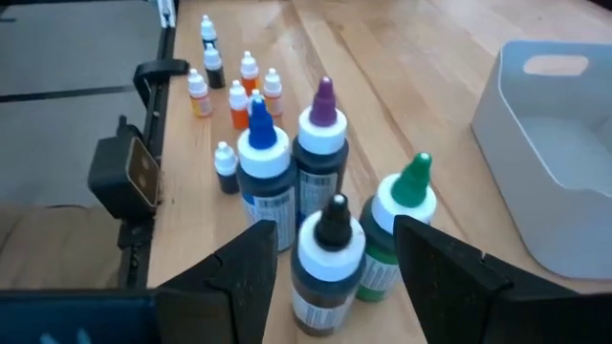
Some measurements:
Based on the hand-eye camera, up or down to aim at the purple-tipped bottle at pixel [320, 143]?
Up.

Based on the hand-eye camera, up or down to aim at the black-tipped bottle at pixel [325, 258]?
Down.

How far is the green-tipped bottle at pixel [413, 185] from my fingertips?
0.043 metres.

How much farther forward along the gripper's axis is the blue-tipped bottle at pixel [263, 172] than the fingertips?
0.055 metres.

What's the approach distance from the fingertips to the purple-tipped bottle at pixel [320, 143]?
0.069 metres.

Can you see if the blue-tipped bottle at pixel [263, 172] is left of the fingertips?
Yes.

